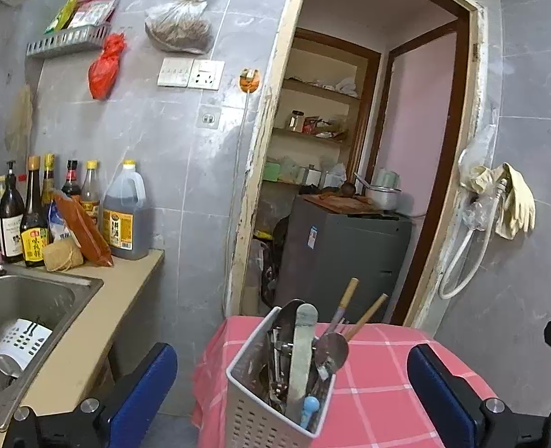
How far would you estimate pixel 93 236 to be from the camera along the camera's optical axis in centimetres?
56.3

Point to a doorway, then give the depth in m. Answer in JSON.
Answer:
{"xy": [366, 152], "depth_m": 1.980}

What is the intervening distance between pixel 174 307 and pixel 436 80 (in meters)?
1.644

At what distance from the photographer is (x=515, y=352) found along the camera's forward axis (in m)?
0.577

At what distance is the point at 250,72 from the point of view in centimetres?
66.7

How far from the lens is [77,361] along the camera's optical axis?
11.90 inches

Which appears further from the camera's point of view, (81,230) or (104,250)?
(104,250)

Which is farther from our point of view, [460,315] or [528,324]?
[460,315]

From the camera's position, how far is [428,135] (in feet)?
4.269

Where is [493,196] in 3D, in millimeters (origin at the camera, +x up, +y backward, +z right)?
(119, -714, 699)

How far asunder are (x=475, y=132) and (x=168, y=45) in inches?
40.19

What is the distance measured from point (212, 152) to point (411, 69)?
151.0 centimetres

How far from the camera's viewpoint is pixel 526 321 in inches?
22.63

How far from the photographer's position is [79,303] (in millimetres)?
434

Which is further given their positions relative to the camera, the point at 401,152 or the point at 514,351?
the point at 401,152

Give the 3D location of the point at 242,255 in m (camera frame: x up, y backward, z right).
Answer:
(-0.091, -0.827, -0.098)

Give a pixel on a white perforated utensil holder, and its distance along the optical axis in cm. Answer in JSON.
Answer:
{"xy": [270, 423], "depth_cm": 16.5}

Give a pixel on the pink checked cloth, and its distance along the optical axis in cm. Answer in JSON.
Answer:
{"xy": [389, 427], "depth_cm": 29.9}

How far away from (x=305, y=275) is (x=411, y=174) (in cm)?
81.1

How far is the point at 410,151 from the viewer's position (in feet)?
4.816
